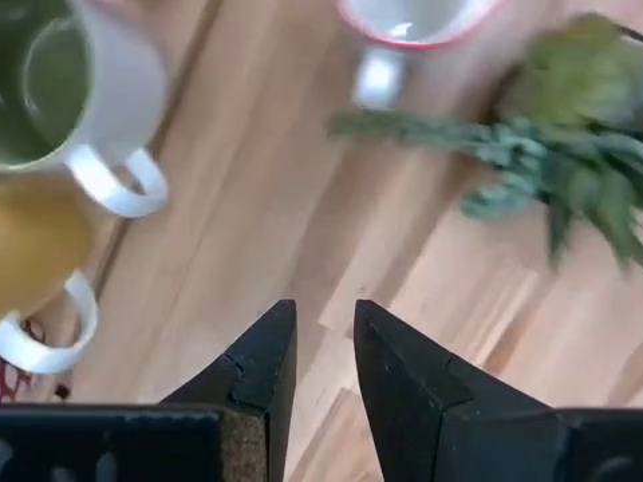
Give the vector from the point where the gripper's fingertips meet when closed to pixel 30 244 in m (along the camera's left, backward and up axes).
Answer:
(0.157, -0.109, 0.018)

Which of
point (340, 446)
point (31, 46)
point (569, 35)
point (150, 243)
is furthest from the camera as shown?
point (340, 446)

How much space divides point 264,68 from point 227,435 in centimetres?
31.1

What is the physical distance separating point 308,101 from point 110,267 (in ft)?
0.665

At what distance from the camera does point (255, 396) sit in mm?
60

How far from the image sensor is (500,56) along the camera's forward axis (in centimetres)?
30.9

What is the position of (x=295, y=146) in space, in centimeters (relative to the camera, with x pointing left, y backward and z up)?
(2.0, -32.0, 6.9)

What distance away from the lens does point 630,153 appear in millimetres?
224

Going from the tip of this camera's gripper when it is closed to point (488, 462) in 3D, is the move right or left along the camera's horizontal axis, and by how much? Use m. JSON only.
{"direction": "right", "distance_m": 0.017}

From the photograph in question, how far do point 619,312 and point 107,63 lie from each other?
383 mm

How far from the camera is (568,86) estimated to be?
239mm

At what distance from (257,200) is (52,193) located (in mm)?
138

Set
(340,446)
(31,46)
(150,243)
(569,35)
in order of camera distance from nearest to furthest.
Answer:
(569,35) → (31,46) → (150,243) → (340,446)

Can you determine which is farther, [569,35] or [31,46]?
[31,46]

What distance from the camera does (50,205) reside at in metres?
0.252

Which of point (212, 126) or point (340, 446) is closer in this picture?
point (212, 126)

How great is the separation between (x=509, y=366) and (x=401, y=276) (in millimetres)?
114

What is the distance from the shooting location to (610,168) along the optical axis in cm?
22.7

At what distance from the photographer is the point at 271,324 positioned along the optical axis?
86mm

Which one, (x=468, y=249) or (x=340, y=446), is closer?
(x=468, y=249)

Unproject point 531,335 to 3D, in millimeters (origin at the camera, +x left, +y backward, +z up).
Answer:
(-162, -346, -73)

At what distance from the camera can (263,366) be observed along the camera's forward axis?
0.228 feet

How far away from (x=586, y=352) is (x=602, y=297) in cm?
4.5

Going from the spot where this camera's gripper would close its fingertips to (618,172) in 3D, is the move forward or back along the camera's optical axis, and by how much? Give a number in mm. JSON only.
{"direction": "forward", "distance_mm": 116}

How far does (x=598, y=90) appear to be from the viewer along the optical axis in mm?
236

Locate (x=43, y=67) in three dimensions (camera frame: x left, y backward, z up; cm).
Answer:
(18.0, -26.7, 11.2)

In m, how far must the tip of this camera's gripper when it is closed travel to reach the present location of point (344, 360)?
0.253
